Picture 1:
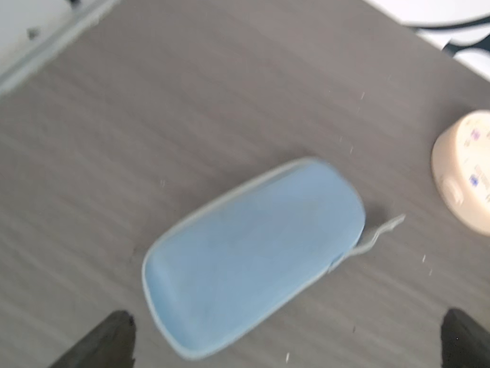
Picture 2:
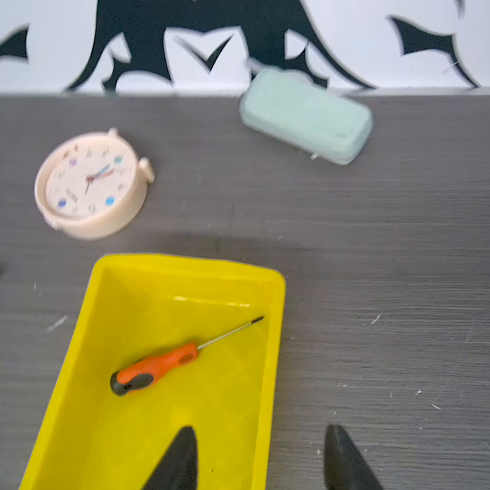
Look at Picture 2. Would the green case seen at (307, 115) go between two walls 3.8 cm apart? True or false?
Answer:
False.
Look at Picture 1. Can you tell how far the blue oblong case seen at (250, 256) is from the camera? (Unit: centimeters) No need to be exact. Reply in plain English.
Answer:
The blue oblong case seen at (250, 256) is at a depth of 22 cm.
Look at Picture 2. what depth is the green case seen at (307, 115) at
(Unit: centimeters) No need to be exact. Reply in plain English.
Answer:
The distance from the camera to the green case seen at (307, 115) comes out to 43 cm.
